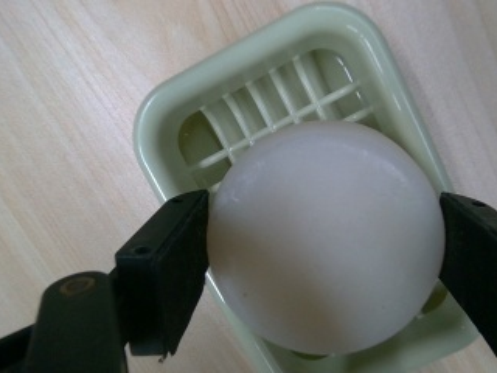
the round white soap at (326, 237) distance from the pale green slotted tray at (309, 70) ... 67 mm.
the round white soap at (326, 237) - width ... 56 mm.
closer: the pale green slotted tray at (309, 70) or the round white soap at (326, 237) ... The round white soap.
